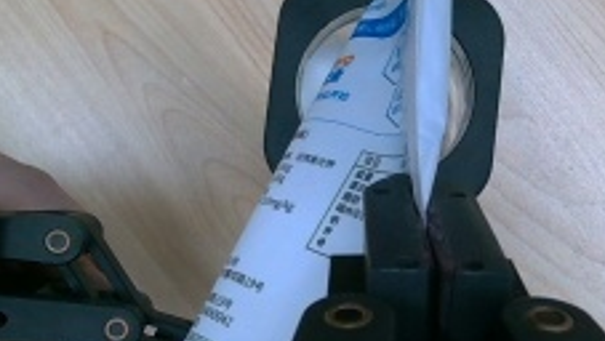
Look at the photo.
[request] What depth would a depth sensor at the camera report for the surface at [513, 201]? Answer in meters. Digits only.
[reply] 0.258
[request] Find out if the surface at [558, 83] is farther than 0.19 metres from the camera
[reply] Yes
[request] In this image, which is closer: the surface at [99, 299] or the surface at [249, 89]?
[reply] surface at [99, 299]
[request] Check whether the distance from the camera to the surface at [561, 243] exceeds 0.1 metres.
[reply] Yes
